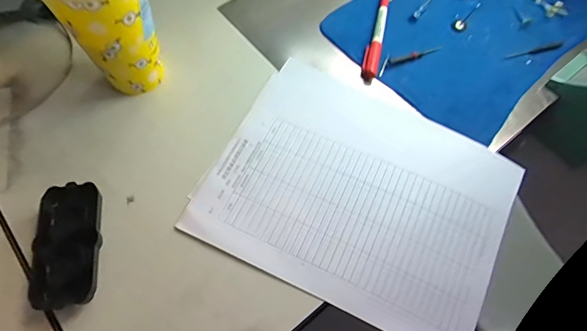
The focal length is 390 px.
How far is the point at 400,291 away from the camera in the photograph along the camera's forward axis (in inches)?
14.49

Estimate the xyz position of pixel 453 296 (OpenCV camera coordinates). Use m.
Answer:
(0.154, 0.125, 0.376)

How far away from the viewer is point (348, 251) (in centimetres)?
37.7

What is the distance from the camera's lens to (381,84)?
1.528ft

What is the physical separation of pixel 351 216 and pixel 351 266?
0.162ft

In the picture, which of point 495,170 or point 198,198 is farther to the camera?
point 495,170

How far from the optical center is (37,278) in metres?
0.333

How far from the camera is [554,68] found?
0.486 m

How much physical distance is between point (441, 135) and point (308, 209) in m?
0.175

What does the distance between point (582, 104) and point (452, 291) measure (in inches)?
10.96

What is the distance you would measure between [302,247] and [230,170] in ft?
0.366

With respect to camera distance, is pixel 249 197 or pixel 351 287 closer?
pixel 351 287

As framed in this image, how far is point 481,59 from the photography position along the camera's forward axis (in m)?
0.490

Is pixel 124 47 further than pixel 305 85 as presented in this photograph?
No

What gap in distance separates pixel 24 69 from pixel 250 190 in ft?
1.017

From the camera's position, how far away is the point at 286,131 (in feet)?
1.424

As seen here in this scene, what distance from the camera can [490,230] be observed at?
15.89 inches

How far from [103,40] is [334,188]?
261mm

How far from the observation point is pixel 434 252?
1.271ft

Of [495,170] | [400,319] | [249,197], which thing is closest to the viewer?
[400,319]

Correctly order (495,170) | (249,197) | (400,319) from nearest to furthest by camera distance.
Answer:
(400,319) < (249,197) < (495,170)

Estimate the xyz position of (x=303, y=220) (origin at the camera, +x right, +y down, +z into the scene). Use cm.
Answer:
(1.0, 5.5, 39.0)

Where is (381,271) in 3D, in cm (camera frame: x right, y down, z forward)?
(8.3, 10.0, 37.1)
